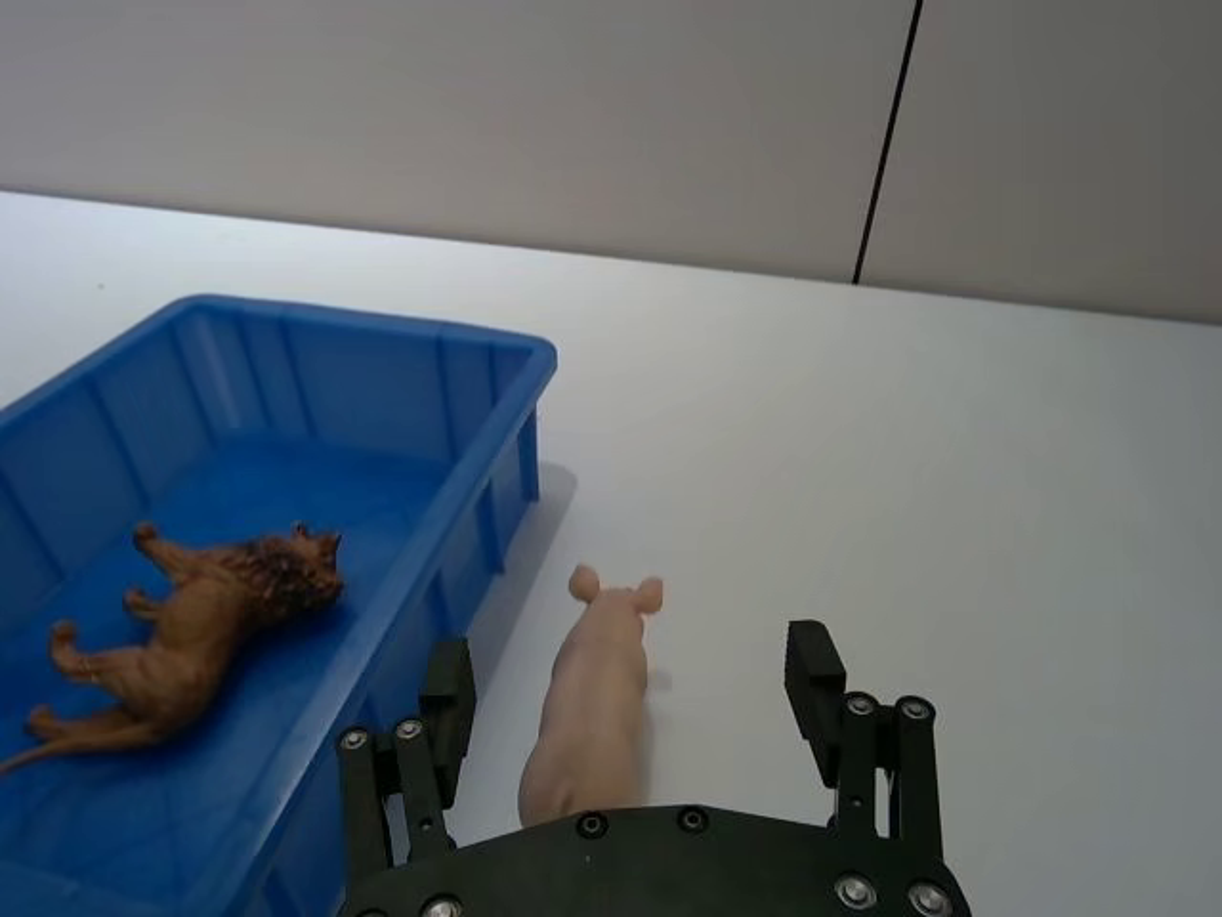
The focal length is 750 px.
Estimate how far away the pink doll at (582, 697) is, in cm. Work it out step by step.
True size ≈ 2.8 cm
Edges: (547, 694), (646, 704)
Size in the image = √((646 − 547)² + (704 − 694)²) = 100 px
Distance = focal length × true size / size in the image = 750 × 2.8 / 100 = 21.0 cm
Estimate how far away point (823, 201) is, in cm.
51.4
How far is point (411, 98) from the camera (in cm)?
52.9
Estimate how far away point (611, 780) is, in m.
0.187
